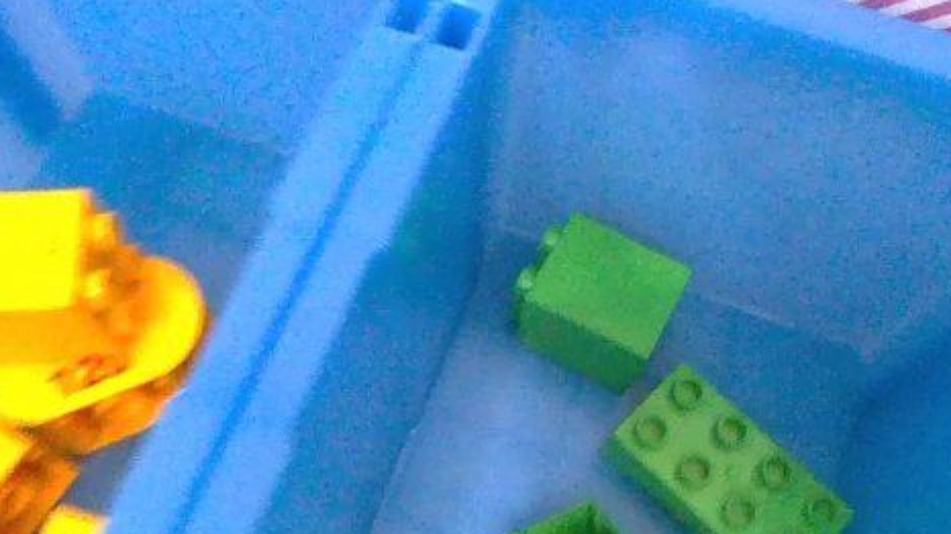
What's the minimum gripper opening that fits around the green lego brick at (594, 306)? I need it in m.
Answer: 0.041
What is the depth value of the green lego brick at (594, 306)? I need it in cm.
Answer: 22.2
